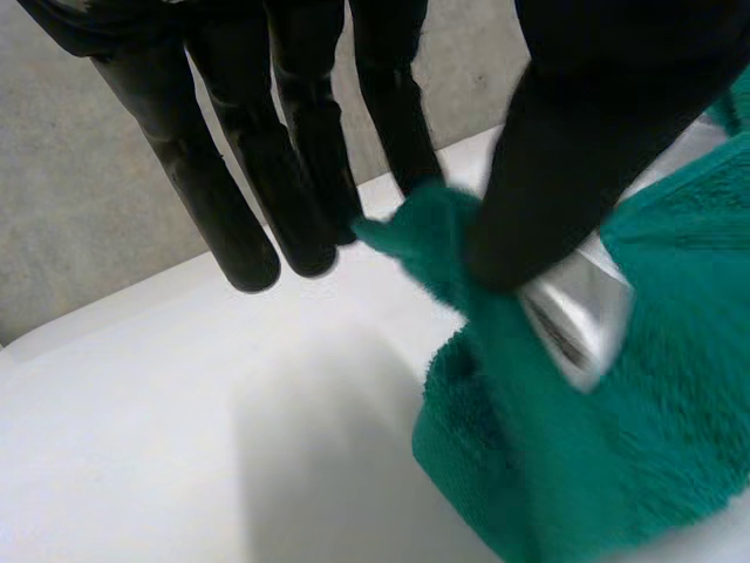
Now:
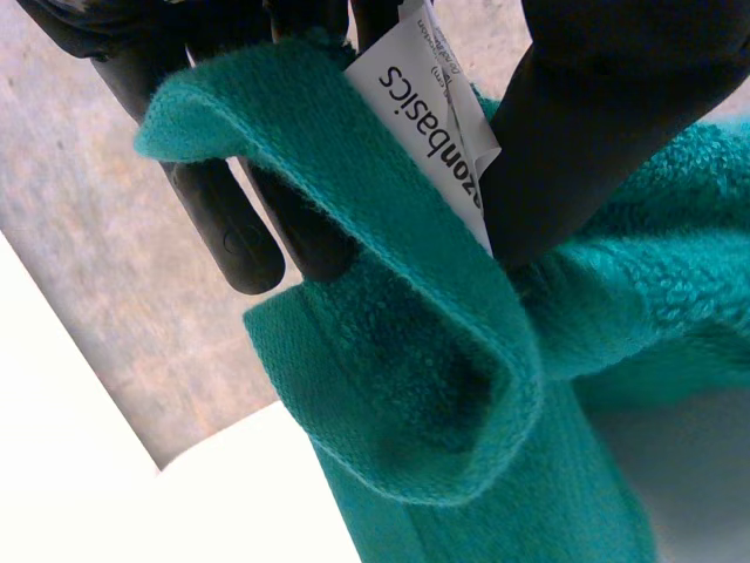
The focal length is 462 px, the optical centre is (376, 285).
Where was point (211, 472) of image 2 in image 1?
[60, 343]
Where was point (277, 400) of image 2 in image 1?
[149, 276]
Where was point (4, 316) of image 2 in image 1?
out of view
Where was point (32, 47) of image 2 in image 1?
out of view
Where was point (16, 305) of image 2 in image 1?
out of view
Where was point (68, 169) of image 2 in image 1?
out of view
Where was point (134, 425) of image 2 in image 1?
out of view
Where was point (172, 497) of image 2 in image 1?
[9, 369]
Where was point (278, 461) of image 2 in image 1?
[137, 328]
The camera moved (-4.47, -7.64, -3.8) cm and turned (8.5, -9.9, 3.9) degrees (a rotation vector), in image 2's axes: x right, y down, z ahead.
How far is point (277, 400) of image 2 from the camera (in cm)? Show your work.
Same point in image 1: (149, 276)
Lens distortion: small
Without the rotation = (149, 276) rotated by (-8.5, 9.9, -3.9) degrees = (242, 355)
Disparity in y = 355 - 400 = -45 px
Pixels from centre = 355 - 285 = 70 px
Depth = (focal length · move down - pixels from centre · move ahead) / disparity = (462 · (-7.64) - 70 · (-3.8)) / (-45) = (-3529.68 - (-266)) / (-45) = -3263.68 / (-45) = 72.5 cm
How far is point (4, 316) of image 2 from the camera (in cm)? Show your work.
Same point in image 1: out of view, so can't triangulate
Estimated depth ≈ 54.8 cm
